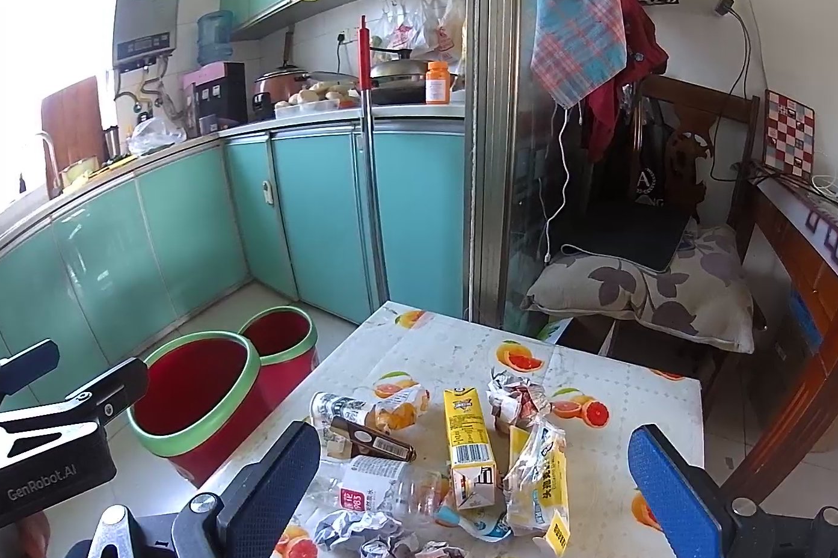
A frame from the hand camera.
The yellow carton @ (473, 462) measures 0.04 meters across.
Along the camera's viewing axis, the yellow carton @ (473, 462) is 0.30 meters out.
